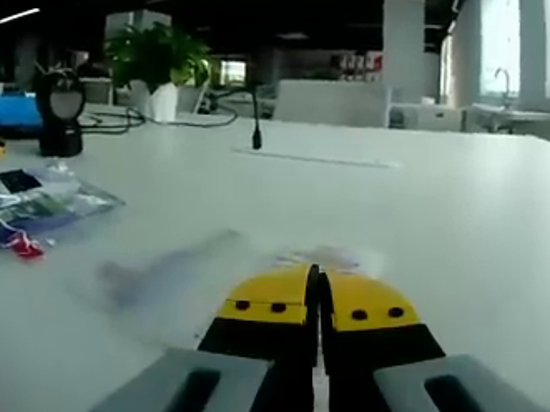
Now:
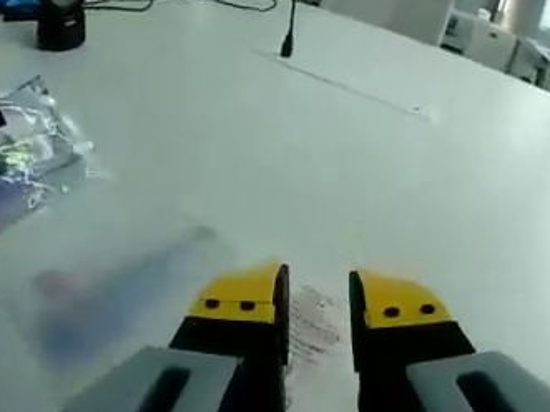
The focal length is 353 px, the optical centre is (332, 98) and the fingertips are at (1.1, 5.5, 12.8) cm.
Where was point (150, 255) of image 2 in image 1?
[193, 250]
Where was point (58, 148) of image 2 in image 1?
[94, 201]
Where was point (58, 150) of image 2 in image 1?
[94, 202]
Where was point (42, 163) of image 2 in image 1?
[82, 209]
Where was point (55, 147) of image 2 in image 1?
[91, 200]
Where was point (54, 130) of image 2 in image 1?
[85, 191]
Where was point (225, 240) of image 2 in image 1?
[252, 239]
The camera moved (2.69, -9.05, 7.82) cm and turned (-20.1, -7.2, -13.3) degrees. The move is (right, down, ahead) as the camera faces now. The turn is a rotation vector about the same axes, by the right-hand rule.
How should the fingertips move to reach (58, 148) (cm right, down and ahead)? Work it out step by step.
In image 1: (94, 201)
Lens distortion: significant, but it mostly cancels in the depth
Without the rotation = (94, 201) rotated by (20.1, 7.2, 13.3) degrees = (154, 25)
Parallax in y = 25 - 148 = -123 px
Pixels from centre = 25 - 98 = -73 px
Depth = (focal length * move down - pixels from centre * move ahead) / parallax = (353 * (-9.05) - (-73) * 7.82) / (-123) = (-3194.65 - (-570.86)) / (-123) = -2623.79 / (-123) = 21.3 cm
Right of the camera ≈ -21.5 cm
Down from the camera ≈ 3.9 cm
Offset = (right, down, depth) - fingertips = (-21.5, 3.9, 21.3) - (1.1, 5.5, 12.8) = (-22.6, -1.6, 8.5) cm
Would closing now pinch that exact spot? no
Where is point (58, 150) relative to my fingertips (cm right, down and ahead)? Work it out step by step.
In image 1: (94, 202)
Lens distortion: significant, but it mostly cancels in the depth
Without the rotation = (94, 202) rotated by (20.1, 7.2, 13.3) degrees = (154, 26)
Parallax in y = 26 - 150 = -124 px
Pixels from centre = 26 - 98 = -72 px
Depth = (focal length * move down - pixels from centre * move ahead) / parallax = (353 * (-9.05) - (-72) * 7.82) / (-124) = (-3194.65 - (-563.04)) / (-124) = -2631.61 / (-124) = 21.2 cm
Right of the camera ≈ -21.4 cm
Down from the camera ≈ 4.0 cm
Offset = (right, down, depth) - fingertips = (-21.4, 4.0, 21.2) - (1.1, 5.5, 12.8) = (-22.5, -1.5, 8.4) cm
Would closing now pinch that exact spot? no
